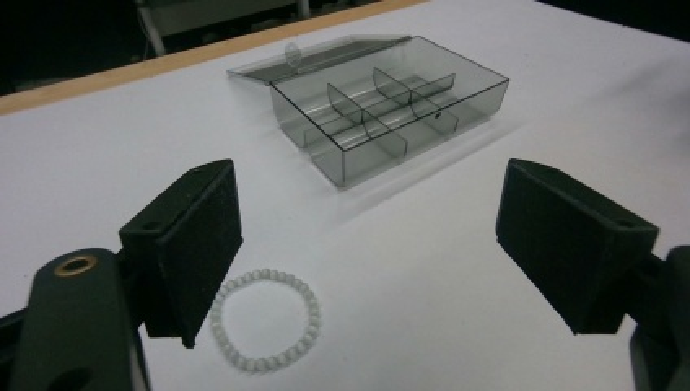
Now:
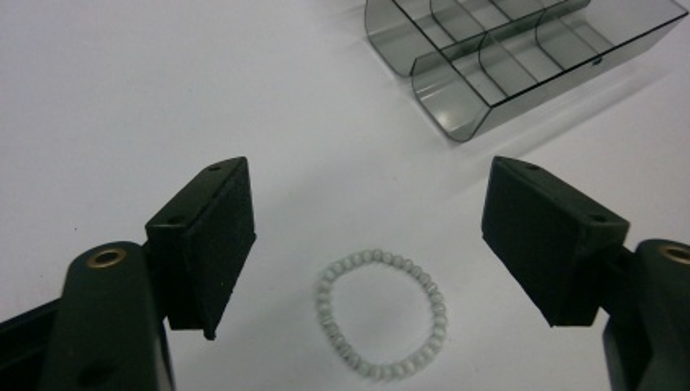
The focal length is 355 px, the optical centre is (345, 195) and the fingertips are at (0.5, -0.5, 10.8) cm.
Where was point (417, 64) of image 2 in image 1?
[307, 136]
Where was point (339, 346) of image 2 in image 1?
[223, 346]
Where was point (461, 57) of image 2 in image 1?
[349, 129]
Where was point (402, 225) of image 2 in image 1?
[290, 251]
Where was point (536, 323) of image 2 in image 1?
[400, 319]
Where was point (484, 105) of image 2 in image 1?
[340, 151]
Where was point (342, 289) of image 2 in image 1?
[233, 301]
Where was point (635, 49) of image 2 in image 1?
[481, 107]
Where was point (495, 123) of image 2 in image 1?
[376, 171]
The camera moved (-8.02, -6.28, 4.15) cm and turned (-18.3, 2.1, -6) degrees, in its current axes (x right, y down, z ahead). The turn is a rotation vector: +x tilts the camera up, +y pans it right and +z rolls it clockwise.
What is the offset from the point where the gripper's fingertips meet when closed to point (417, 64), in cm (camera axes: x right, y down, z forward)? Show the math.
In image 1: (307, 136)
Lens distortion: small
With the camera's turn undone = (307, 136) rotated by (18.3, -2.1, 6) degrees = (302, 3)
Parallax in x = 302 - 417 = -115 px
Pixels from centre = 302 - 345 = -43 px
Depth = (focal length * move right - pixels from centre * move ahead) / parallax = (355 * (-8.02) - (-43) * 4.15) / (-115) = (-2847.1 - (-178.45)) / (-115) = -2668.65 / (-115) = 23.2 cm
Right of the camera = (x - centre x) * depth / focal length = (417 - 345) * 23.2 / 355 = 4.7 cm
Down from the camera = (y - centre y) * depth / focal length = (64 - 195) * 23.2 / 355 = -8.6 cm
Offset = (right, down, depth) - fingertips = (4.7, -8.6, 23.2) - (0.5, -0.5, 10.8) = (4.2, -8.1, 12.4) cm
If I closed now, would that point be between the fingertips? no
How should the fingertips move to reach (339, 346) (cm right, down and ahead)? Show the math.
In image 1: (223, 346)
Lens distortion: small
With the camera's turn undone = (223, 346) rotated by (18.3, -2.1, 6) degrees = (209, 213)
Parallax in y = 213 - 346 = -133 px
Pixels from centre = 213 - 195 = 18 px
Depth = (focal length * move down - pixels from centre * move ahead) / parallax = (355 * (-6.28) - 18 * 4.15) / (-133) = (-2229.4 - 74.7) / (-133) = -2304.1 / (-133) = 17.3 cm
Right of the camera = (x - centre x) * depth / focal length = (339 - 345) * 17.3 / 355 = -0.3 cm
Down from the camera = (y - centre y) * depth / focal length = (346 - 195) * 17.3 / 355 = 7.4 cm
Offset = (right, down, depth) - fingertips = (-0.3, 7.4, 17.3) - (0.5, -0.5, 10.8) = (-0.8, 7.9, 6.5) cm
If I closed now, would that point be between the fingertips? no
